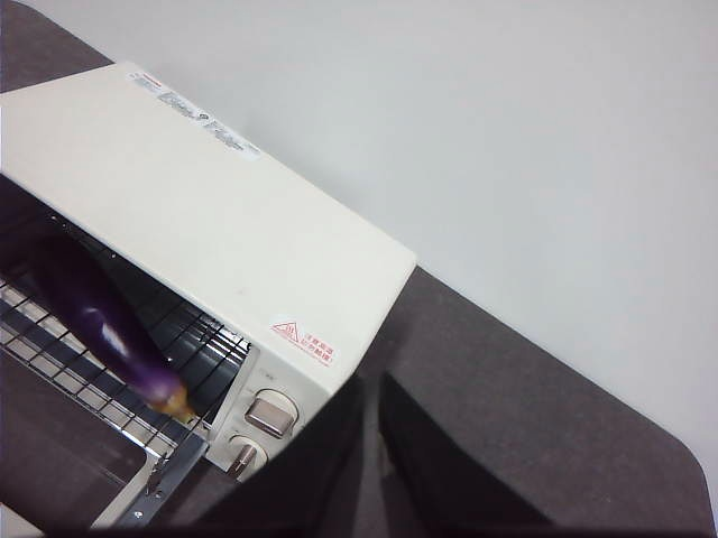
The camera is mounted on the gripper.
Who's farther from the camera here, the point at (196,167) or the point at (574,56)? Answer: the point at (574,56)
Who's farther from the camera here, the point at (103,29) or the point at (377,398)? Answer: the point at (103,29)
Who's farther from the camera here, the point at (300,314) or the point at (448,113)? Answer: the point at (448,113)
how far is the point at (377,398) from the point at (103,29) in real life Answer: 732 mm
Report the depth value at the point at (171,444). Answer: 448 mm
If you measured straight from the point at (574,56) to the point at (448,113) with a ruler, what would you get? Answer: 169 mm
